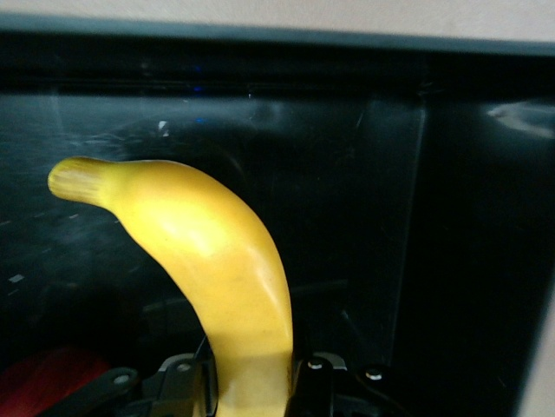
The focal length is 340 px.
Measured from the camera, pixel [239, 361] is 12.5 cm away.
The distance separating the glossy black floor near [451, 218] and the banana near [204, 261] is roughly 17.1 cm.
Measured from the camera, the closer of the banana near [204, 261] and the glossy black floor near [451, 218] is the banana.
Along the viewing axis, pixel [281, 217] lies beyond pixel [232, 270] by 9.6 cm.
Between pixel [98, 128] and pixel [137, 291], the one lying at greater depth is pixel [137, 291].
